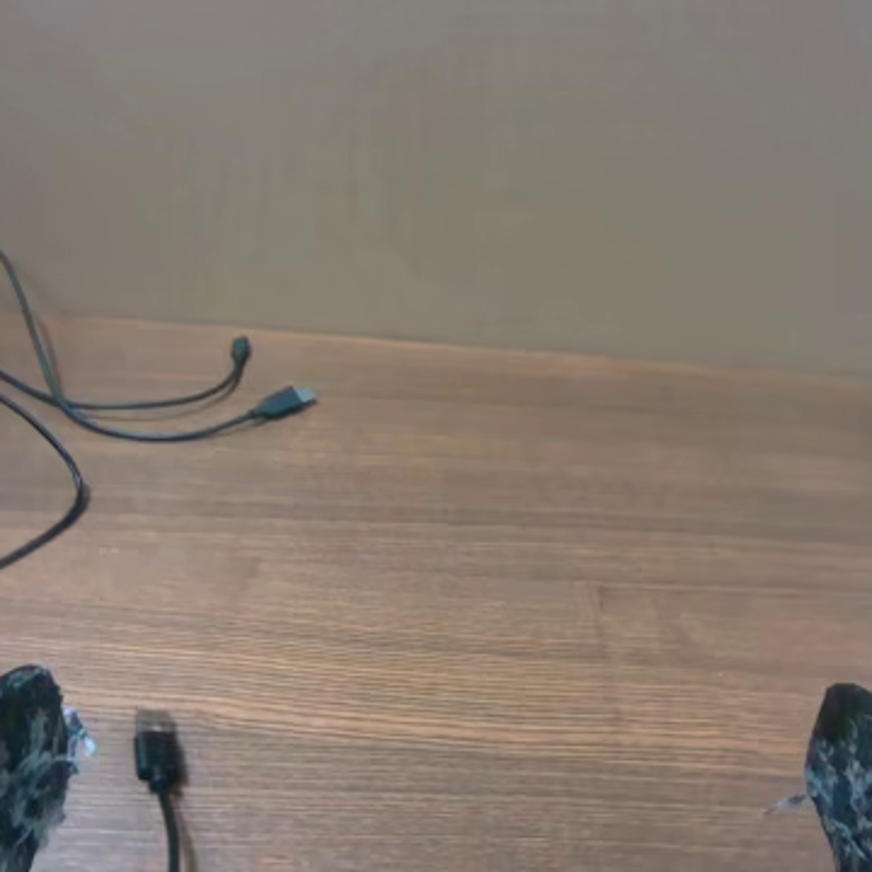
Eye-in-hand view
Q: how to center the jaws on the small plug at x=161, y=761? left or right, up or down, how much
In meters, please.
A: Left by 0.101m, down by 0.152m
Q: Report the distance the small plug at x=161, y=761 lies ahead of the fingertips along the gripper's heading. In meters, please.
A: ~0.126m
